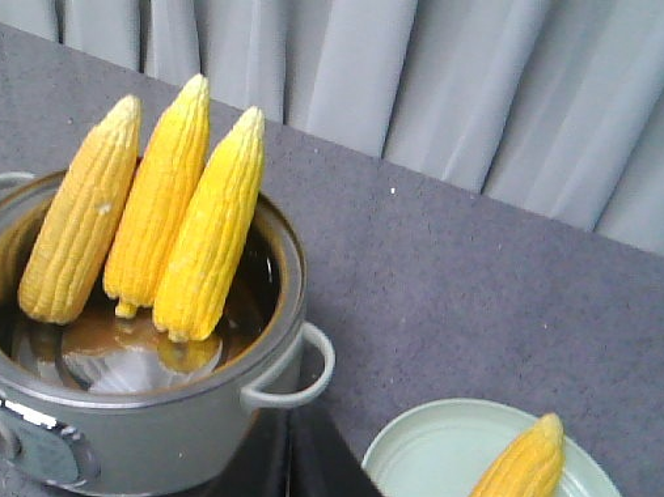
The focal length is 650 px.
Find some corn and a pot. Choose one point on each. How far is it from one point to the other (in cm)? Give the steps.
Corn: at (85, 209), depth ≈ 46.5 cm
Pot: at (157, 437), depth ≈ 38.6 cm
Difference across the image ≈ 16.1 cm
Depth difference = 46.5 - 38.6 = 7.9 cm
Straight-line distance = √(difference across the image² + depth difference²) = √(16.1² + 7.9²) = 17.9 cm
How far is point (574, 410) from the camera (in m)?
0.56
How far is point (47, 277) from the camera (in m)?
0.47
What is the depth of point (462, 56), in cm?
66.7
